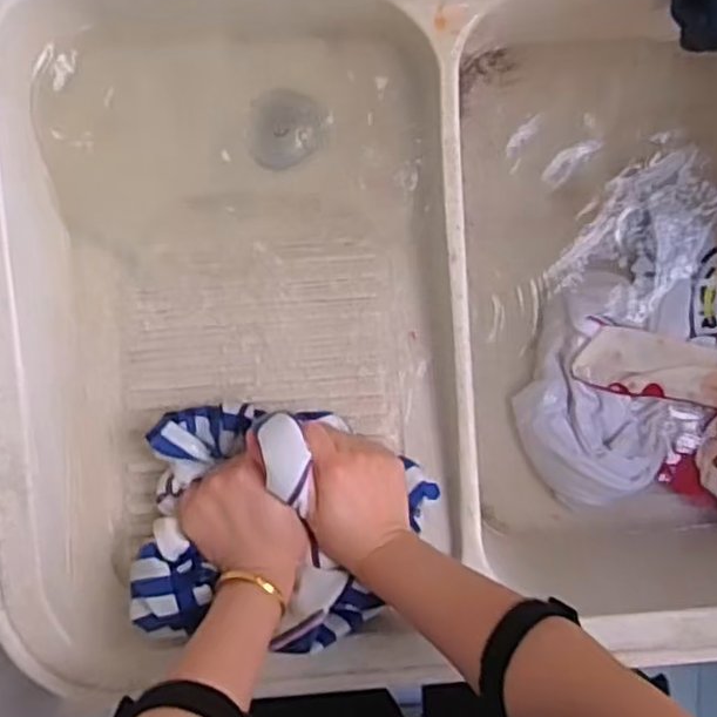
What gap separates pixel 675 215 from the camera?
70.3cm

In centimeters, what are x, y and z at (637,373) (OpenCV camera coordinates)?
(26.4, 1.5, 72.0)

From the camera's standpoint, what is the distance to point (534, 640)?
0.435 m

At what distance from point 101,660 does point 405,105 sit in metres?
0.486

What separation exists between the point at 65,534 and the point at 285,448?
188 mm

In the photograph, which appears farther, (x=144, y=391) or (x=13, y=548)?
(x=144, y=391)

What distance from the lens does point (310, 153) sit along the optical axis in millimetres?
638

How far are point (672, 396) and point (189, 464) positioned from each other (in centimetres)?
44.4

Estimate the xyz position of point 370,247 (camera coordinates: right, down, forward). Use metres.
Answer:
(0.011, -0.093, 0.650)

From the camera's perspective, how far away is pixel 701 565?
72.3 cm

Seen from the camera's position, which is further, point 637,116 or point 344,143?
point 637,116

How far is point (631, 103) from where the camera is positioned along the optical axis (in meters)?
0.719

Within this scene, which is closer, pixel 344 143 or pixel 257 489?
pixel 257 489

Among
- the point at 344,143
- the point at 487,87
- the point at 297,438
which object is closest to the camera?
the point at 297,438

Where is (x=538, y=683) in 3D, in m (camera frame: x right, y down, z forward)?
(0.096, 0.173, 0.410)

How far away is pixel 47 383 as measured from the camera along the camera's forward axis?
58.9cm

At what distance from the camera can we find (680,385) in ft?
2.350

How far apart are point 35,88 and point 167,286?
0.573ft

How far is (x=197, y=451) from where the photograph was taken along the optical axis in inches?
23.58

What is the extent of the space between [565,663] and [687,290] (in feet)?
1.400

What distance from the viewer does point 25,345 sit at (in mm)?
563

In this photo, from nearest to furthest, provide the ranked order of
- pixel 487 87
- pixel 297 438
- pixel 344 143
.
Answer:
pixel 297 438, pixel 344 143, pixel 487 87

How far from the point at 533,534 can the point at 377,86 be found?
44.3 cm
